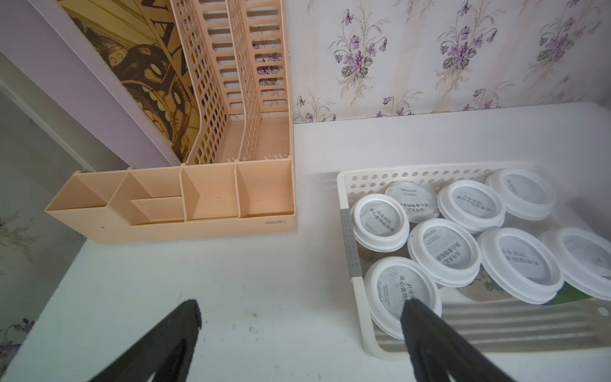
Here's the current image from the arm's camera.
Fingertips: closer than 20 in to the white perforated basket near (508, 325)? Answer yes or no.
yes
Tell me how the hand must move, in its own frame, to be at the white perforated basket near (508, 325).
right 9.5 in, down 6.3 in, forward 3.7 in
